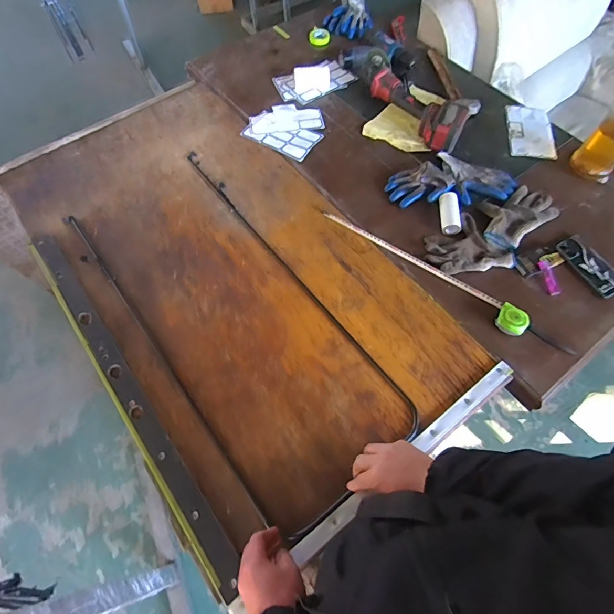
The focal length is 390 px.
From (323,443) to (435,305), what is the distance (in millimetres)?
372

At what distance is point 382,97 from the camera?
1.114 metres

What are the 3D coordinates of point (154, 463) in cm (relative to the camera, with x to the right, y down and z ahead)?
(-27.6, 28.3, 69.9)

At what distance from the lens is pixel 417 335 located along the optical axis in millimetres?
798

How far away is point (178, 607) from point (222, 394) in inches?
35.16

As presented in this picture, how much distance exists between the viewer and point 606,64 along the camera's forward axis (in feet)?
5.371

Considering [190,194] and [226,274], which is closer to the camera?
[226,274]

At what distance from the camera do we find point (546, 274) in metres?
0.852

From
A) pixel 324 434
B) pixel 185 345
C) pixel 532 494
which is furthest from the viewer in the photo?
pixel 185 345

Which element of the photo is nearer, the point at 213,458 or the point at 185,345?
the point at 213,458

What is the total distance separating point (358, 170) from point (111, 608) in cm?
118.9

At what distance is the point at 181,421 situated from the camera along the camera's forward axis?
0.738 m

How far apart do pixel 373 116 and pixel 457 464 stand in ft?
3.164

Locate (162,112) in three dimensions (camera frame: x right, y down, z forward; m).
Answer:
(-0.424, -0.573, 1.137)

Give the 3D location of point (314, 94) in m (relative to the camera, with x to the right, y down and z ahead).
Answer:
(0.021, -0.644, 1.170)

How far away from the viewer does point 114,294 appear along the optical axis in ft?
2.844

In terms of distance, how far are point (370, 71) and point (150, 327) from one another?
0.955 meters

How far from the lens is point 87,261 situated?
35.75 inches

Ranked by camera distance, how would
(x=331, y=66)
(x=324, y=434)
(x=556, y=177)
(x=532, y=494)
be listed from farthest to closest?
(x=331, y=66) → (x=556, y=177) → (x=324, y=434) → (x=532, y=494)

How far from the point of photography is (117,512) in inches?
52.96

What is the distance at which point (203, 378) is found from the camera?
0.782 m

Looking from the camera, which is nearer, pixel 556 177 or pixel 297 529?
pixel 297 529

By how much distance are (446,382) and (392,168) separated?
55.9 cm
